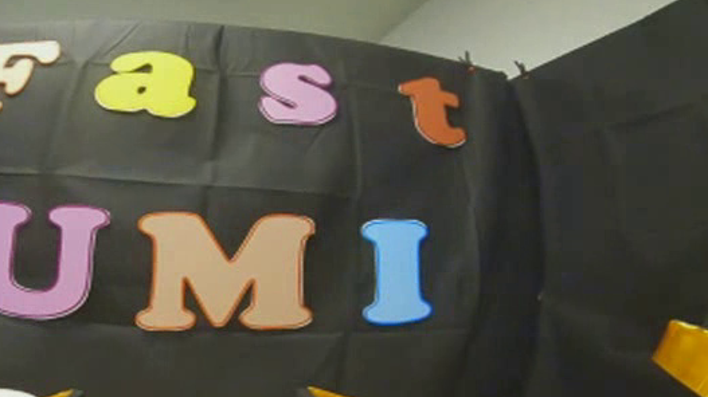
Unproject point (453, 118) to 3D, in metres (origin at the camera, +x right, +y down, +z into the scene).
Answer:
(0.274, -0.232, 1.086)

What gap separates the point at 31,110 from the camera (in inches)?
28.50

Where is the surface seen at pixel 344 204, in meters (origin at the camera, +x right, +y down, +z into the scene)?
(-0.019, 0.014, 0.891)

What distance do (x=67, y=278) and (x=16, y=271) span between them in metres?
0.111

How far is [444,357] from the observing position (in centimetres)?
85.8

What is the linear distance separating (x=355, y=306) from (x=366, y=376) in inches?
6.75

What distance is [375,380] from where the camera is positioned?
818 mm

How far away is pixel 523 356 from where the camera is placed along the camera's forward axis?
36.19 inches

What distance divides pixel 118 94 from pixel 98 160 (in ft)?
0.671

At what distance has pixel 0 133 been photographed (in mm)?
670

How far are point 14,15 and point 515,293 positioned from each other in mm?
3058

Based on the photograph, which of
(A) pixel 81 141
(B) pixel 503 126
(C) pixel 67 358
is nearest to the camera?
(C) pixel 67 358

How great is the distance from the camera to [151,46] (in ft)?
3.082

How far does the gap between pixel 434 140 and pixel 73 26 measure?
101.4 cm

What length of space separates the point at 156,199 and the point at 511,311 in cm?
84.2

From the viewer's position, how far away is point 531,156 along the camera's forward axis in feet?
3.587

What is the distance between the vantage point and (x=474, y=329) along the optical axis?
2.922ft

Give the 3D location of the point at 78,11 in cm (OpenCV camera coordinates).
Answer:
(-156.7, -140.0, 198.7)

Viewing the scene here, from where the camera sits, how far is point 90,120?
30.43 inches

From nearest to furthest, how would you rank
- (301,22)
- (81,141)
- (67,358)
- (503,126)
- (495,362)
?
(67,358), (81,141), (495,362), (503,126), (301,22)

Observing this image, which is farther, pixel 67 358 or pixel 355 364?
pixel 355 364

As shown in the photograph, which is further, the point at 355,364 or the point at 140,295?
the point at 355,364

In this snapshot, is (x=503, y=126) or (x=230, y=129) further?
(x=503, y=126)
